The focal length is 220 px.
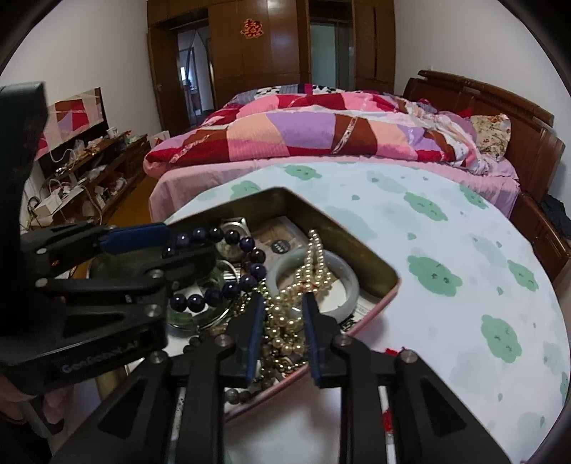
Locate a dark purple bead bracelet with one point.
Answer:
(246, 246)

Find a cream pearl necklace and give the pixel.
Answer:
[314,267]

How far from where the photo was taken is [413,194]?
0.888 feet

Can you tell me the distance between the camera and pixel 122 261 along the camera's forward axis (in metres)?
0.153

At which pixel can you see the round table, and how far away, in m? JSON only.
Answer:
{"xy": [446, 250], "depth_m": 0.196}

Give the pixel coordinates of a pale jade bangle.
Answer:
[348,282]

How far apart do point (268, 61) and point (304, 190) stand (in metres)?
3.096

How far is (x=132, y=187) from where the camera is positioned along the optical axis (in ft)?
5.449

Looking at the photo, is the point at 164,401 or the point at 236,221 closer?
the point at 164,401

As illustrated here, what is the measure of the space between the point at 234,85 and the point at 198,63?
1.821 metres

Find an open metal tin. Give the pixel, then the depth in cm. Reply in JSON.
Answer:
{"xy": [357, 246], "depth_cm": 15.8}

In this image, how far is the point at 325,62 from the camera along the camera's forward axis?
2.683 meters

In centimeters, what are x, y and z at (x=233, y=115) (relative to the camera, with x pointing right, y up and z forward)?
(-23.0, 64.9, 94.8)

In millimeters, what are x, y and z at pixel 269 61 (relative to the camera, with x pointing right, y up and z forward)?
(-136, 2487, 2210)

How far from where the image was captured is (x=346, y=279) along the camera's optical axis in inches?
6.65

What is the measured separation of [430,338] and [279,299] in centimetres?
12.9

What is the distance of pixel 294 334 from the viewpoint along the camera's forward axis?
0.128m

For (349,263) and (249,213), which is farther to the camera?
(249,213)

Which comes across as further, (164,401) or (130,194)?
(130,194)

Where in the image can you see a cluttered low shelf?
(82, 167)

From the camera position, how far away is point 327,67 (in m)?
2.758

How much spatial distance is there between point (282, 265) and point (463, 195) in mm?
330

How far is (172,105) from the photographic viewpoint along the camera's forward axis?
2.721m
